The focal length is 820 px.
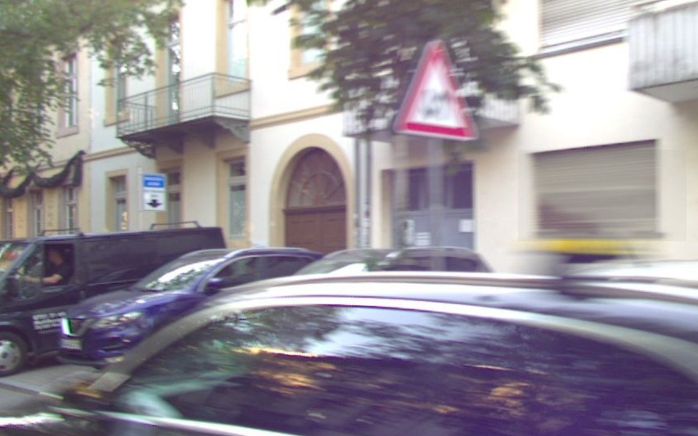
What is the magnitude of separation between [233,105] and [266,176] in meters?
2.14

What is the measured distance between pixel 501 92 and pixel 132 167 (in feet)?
54.2

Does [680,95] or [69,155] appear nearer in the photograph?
[680,95]

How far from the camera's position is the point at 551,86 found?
26.1 ft

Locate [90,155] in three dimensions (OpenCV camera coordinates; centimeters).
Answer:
(-749, -175, 2494)

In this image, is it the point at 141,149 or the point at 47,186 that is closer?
the point at 141,149

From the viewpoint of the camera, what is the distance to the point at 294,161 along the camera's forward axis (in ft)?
58.7

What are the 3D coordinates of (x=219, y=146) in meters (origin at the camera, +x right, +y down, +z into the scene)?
(-3.02, -1.65, 19.87)

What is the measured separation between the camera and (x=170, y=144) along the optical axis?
21049 mm

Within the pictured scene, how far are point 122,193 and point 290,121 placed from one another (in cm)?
768

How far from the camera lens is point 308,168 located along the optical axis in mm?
18980

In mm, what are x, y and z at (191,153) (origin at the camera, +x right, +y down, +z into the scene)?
(-3827, -1539, 20783)

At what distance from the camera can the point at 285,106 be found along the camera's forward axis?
1810 centimetres

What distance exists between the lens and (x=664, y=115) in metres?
11.4

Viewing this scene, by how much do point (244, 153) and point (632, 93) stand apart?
10551 mm

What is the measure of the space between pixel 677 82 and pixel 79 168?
1953cm

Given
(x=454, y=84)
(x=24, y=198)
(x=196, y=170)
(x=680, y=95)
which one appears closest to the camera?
(x=454, y=84)

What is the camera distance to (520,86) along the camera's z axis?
8.22 metres

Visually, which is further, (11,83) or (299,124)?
(11,83)

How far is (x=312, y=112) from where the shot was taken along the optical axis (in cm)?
1722

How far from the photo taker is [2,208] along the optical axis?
3015cm

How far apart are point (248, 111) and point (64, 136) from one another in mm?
9758

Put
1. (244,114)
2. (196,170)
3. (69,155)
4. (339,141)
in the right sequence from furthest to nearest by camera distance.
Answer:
1. (69,155)
2. (196,170)
3. (244,114)
4. (339,141)
